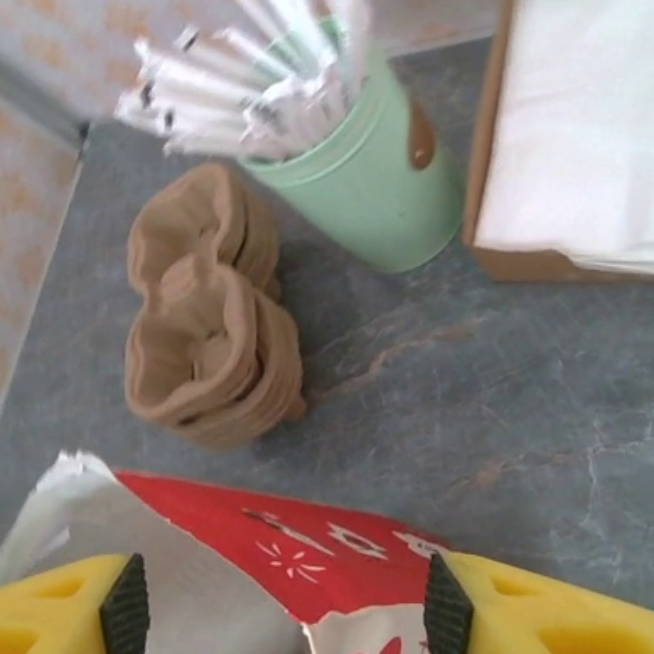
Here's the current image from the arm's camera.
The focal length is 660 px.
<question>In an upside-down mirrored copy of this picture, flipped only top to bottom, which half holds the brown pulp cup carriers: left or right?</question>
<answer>left</answer>
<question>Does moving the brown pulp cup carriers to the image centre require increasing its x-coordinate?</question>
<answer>yes</answer>
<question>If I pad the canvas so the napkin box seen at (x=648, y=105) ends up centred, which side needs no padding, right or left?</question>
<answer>left</answer>
